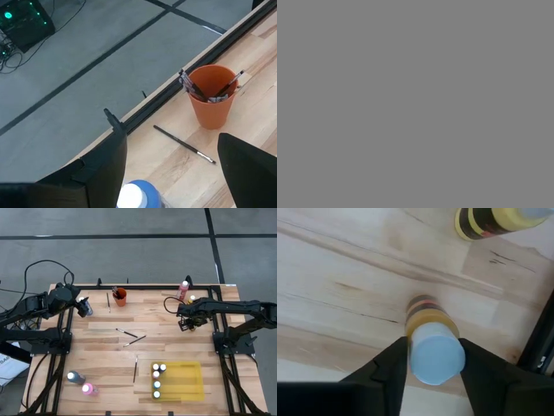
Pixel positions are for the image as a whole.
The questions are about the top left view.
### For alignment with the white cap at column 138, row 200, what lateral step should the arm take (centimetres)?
left: 2.9 centimetres

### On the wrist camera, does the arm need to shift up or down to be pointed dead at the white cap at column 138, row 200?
down

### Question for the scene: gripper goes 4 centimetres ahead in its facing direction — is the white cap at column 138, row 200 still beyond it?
yes

